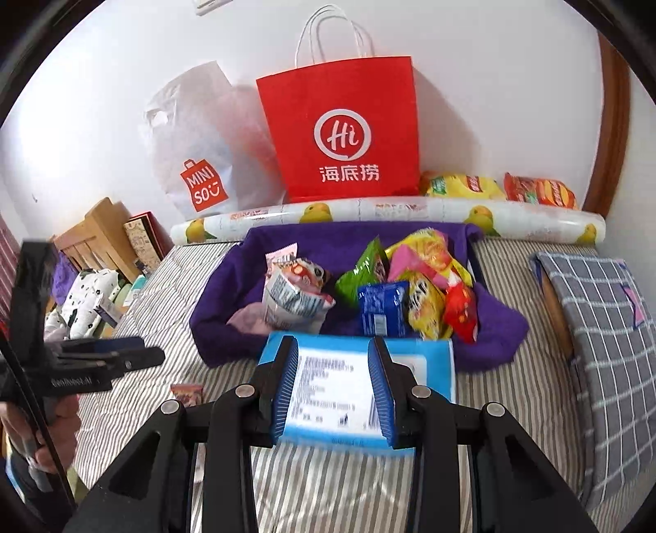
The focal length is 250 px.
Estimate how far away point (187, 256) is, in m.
0.449
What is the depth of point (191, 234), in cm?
43.6
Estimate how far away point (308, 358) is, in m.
0.190
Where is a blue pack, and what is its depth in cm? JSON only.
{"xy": [333, 411], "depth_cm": 15.8}
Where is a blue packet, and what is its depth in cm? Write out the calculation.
Position in the image: (383, 302)
Opposite edges: (359, 309), (406, 309)
Apparent size = 406 - 359 = 47 px
Real size ≈ 4.6 cm
Distance = focal length × real size / apparent size = 250 × 4.6 / 47 = 24.5 cm
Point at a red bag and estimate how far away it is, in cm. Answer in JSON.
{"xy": [342, 121], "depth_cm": 31.1}
